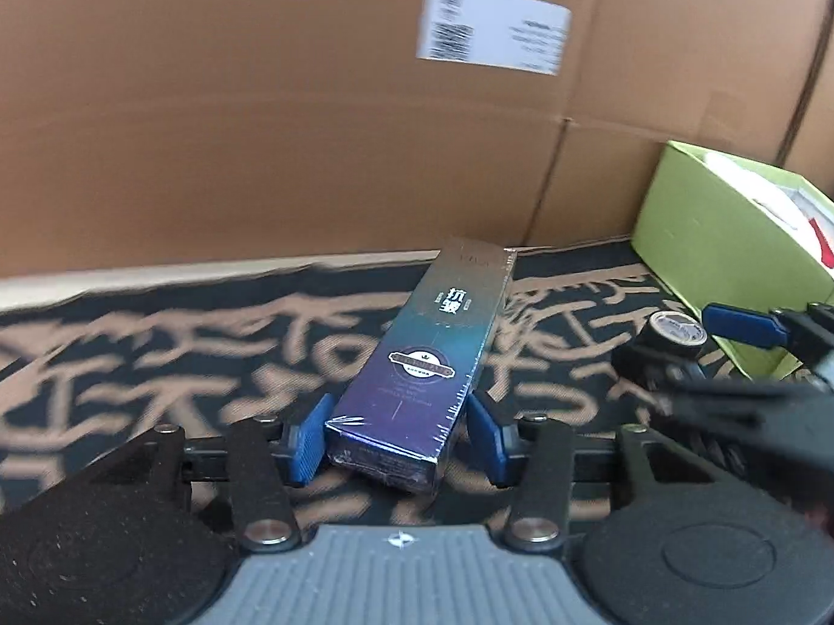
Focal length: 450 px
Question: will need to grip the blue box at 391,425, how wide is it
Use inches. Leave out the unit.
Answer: 1.3

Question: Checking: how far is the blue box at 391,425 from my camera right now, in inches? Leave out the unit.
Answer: 4.9

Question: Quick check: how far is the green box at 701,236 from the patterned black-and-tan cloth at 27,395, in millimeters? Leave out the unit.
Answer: 382

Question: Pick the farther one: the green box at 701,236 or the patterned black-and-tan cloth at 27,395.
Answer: green box

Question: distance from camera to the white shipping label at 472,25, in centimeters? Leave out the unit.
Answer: 19.0

